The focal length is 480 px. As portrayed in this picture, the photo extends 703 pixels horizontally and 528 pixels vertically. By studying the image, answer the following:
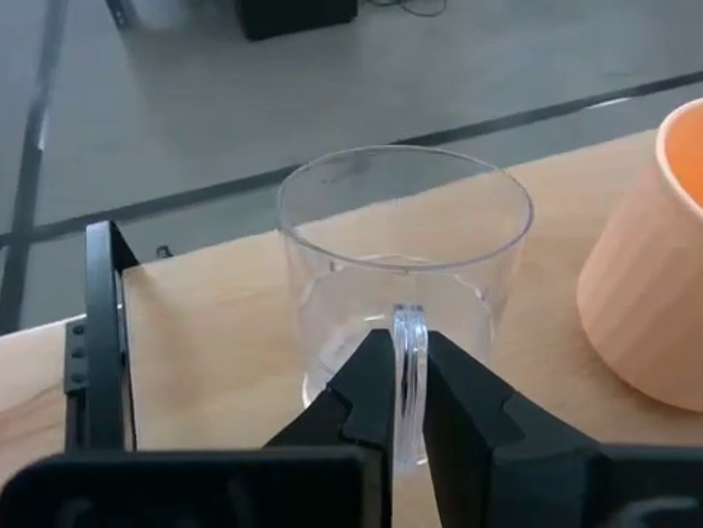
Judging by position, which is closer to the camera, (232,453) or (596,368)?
(232,453)

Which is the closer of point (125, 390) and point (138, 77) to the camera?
point (125, 390)

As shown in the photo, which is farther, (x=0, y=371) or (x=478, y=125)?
(x=478, y=125)

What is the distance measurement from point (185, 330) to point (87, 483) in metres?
0.17

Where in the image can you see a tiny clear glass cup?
[400,251]

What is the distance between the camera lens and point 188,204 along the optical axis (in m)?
1.69

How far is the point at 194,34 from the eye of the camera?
2.46m

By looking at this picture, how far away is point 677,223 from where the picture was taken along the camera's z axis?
13.6 centimetres

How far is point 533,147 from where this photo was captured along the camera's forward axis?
5.774 feet

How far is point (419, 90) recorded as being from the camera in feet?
6.65

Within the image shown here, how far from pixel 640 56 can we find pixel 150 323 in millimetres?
2515

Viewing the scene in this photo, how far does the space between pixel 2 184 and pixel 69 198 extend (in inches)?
13.45

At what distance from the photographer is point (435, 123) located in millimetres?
1881

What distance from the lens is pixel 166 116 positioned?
2.05 meters

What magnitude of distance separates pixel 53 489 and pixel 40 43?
3.22 m

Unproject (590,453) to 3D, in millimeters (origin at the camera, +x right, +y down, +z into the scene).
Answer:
(18, 15, 36)

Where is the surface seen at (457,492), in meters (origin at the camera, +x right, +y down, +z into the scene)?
(0.015, 0.033, 0.067)

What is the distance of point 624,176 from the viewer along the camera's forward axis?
9.41 inches
